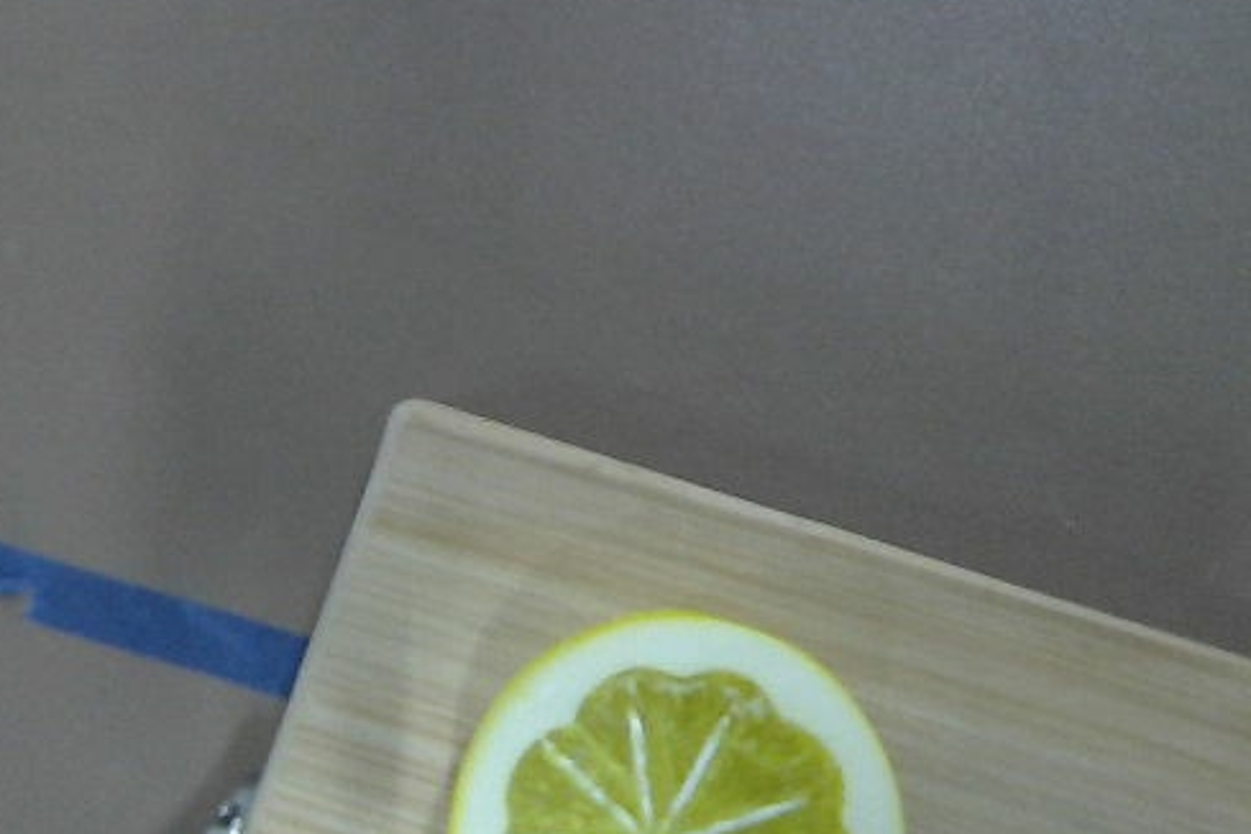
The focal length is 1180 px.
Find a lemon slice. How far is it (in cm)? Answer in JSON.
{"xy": [674, 748], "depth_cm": 15.9}
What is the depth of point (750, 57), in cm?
21.1
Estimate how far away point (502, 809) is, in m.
0.158
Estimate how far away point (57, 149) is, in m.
0.206
